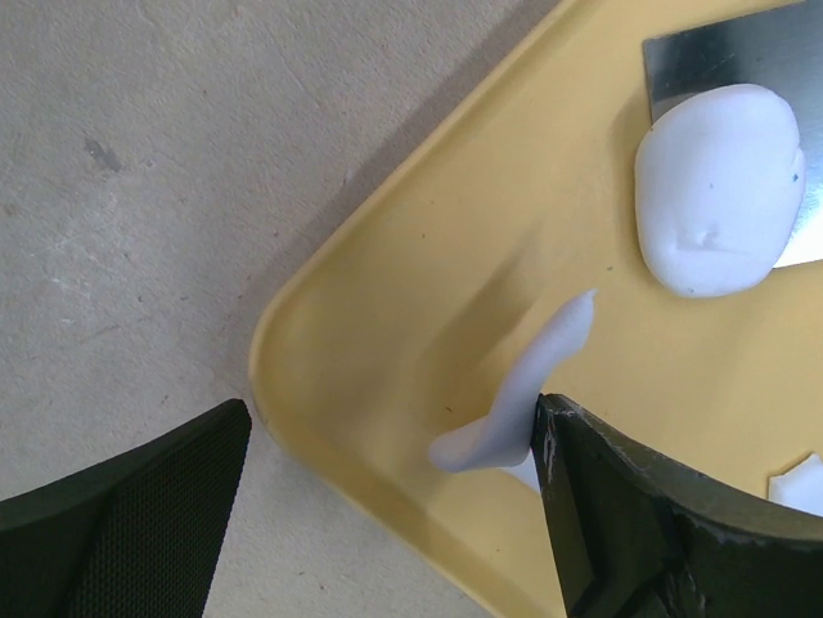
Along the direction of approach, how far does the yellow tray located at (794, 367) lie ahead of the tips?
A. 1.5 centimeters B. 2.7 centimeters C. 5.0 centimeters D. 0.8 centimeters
B
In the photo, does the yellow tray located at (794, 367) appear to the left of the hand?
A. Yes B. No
B
